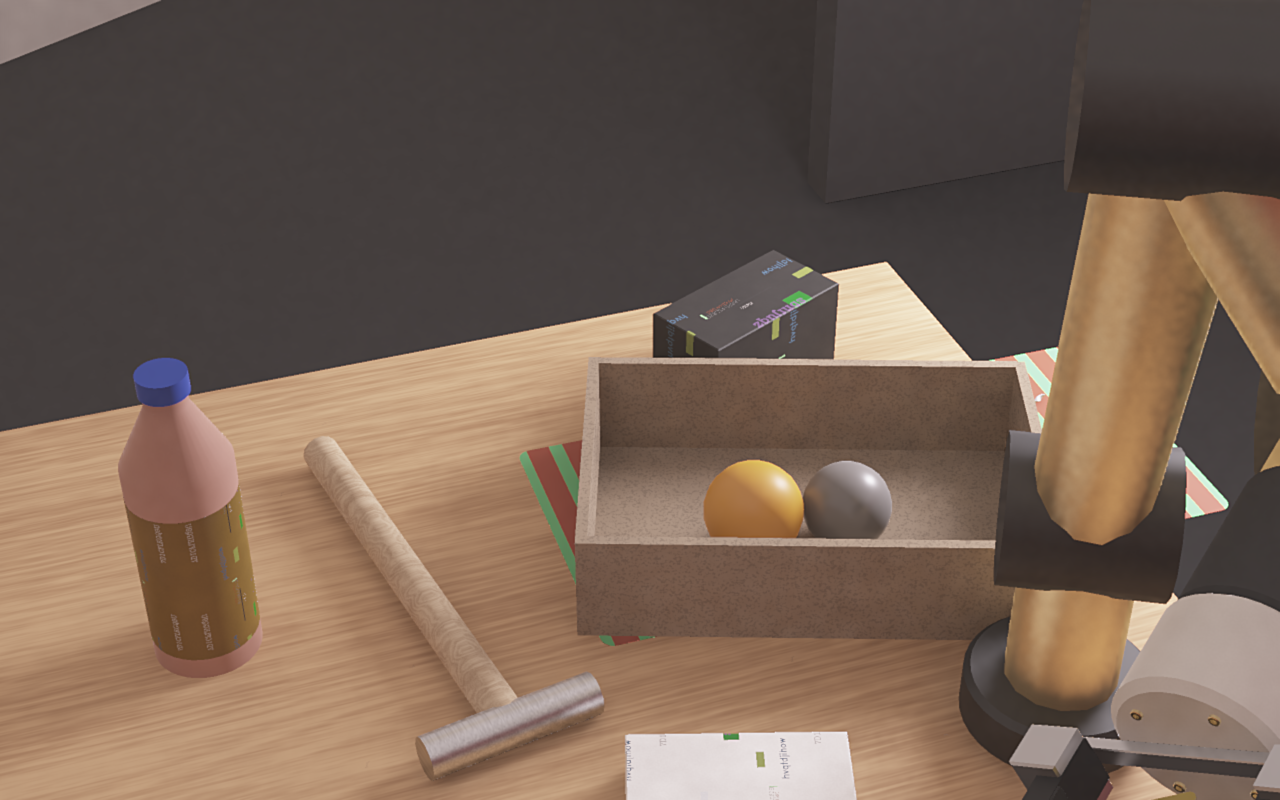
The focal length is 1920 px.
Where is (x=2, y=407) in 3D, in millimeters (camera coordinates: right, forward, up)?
(-944, 2842, -11)

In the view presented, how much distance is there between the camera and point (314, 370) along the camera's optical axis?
2918 millimetres

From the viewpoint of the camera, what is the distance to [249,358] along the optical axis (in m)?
2.945

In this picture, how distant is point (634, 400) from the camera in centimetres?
133.6

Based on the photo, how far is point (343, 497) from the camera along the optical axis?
1284mm

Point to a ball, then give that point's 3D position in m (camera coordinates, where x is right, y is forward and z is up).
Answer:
(847, 502), at (0.133, 1.230, -0.066)

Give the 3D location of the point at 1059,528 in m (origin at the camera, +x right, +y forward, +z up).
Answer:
(0.223, 1.021, -0.068)

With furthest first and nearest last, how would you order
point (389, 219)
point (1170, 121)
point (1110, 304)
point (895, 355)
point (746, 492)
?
point (389, 219) → point (895, 355) → point (746, 492) → point (1110, 304) → point (1170, 121)

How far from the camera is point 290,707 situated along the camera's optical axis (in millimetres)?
1155

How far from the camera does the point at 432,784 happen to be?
1104 mm

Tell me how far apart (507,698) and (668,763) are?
109 millimetres

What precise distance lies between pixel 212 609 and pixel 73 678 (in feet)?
0.348

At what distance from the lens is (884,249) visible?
320.2 centimetres

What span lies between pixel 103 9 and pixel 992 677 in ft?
10.611

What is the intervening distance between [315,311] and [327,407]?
5.504 feet

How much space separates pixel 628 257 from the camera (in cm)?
318.3

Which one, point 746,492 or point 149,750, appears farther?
point 746,492

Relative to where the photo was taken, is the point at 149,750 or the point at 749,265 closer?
the point at 149,750
